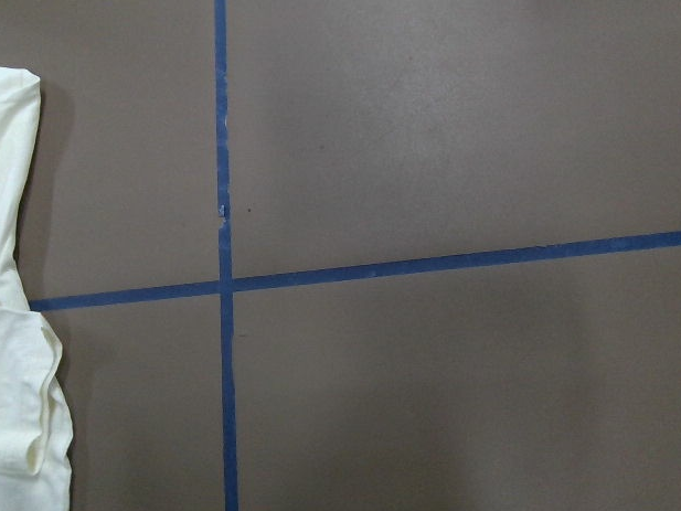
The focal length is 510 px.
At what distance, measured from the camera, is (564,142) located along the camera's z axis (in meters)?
0.366

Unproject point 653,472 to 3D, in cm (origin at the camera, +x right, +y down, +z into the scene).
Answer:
(19.7, 13.7, 31.9)

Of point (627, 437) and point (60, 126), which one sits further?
point (60, 126)

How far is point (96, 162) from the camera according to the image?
1.393 feet

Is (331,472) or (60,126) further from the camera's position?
(60,126)

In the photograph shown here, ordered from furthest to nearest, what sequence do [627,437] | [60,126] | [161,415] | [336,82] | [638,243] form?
[60,126], [336,82], [161,415], [638,243], [627,437]

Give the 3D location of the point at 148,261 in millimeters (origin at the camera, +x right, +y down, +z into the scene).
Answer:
(-150, 4, 400)

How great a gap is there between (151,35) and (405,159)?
24.9cm

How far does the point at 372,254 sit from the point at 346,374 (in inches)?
3.47

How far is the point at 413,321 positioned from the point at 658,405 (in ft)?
0.538

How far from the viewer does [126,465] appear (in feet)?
1.220

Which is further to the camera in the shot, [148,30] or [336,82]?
[148,30]

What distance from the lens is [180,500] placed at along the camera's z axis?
36.1 centimetres

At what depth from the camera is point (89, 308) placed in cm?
40.1

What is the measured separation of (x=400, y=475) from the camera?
0.341 meters

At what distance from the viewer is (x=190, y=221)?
0.400 m

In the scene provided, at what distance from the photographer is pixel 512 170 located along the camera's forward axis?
1.209 feet

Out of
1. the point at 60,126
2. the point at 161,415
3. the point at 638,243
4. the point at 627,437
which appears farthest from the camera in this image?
the point at 60,126

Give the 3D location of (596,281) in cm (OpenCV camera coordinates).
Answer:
(17.4, 1.8, 34.5)

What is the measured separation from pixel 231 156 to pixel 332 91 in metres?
0.095

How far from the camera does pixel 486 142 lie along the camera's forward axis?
375 mm

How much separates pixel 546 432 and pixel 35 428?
36.7 centimetres

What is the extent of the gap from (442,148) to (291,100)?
12.5cm
